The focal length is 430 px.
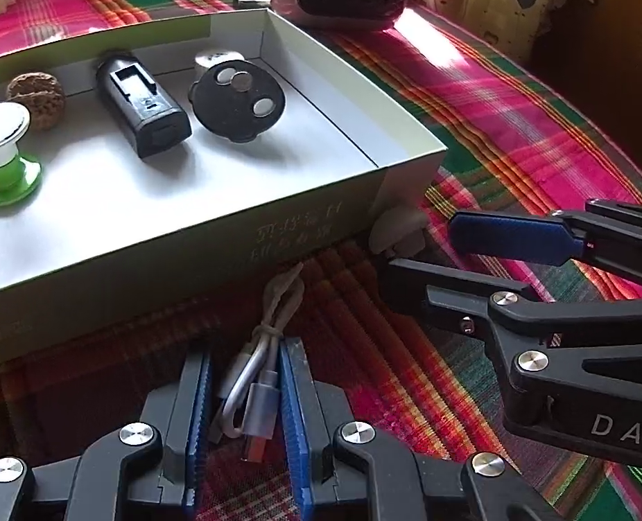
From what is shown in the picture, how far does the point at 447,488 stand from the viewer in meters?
0.072

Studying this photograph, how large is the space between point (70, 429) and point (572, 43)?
107.4cm

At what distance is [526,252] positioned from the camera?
0.521 feet

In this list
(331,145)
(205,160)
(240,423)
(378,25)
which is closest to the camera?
(240,423)

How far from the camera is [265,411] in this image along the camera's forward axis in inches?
4.24

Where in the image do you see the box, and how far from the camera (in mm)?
(119,249), 97 mm

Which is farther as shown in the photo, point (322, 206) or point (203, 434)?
point (322, 206)

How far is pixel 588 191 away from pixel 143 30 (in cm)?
29.5

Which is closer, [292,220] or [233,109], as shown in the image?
[292,220]

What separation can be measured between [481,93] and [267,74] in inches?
7.57

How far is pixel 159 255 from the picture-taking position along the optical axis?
0.108m

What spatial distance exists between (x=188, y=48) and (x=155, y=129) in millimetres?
79

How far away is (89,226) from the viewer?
0.465 feet

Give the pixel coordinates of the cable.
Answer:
[253, 380]

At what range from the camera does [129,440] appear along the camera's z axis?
7.2 centimetres

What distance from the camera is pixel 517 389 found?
0.081 meters

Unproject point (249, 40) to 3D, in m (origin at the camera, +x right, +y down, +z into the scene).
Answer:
(-0.039, -0.131, 0.228)

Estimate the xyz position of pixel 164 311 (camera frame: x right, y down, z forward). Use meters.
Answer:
(-0.050, 0.017, 0.131)

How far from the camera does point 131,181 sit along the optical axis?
16.0cm
